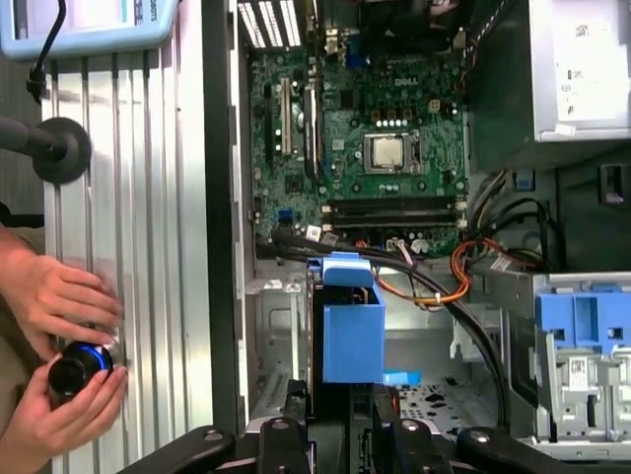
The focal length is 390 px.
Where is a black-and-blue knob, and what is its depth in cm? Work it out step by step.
Location: (80, 366)
Endpoints: (62, 351), (85, 386)
Apparent span = sqrt((85 - 62)^2 + (386 - 351)^2) = 42 px
Physical span ≈ 5.0 cm
Depth = focal length * physical span / apparent span = 390 * 5.0 / 42 = 46.4 cm
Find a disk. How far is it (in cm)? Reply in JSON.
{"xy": [352, 331], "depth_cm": 12.3}
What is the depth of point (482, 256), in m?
0.42
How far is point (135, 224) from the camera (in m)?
0.48
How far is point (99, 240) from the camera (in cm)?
48.2
